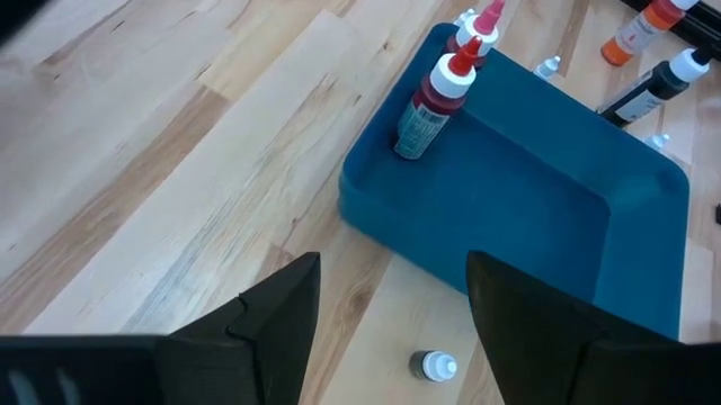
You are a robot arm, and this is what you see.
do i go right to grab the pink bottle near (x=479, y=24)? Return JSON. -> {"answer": true}
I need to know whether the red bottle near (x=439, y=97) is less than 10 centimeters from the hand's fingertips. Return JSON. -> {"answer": false}
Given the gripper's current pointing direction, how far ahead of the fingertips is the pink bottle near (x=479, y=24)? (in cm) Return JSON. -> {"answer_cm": 19.1}
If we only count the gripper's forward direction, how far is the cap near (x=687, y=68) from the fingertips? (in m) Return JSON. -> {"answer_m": 0.258}
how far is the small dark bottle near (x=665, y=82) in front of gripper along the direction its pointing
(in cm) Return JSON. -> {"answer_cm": 26.9}
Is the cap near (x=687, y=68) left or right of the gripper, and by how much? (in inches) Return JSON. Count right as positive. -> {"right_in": 11.2}
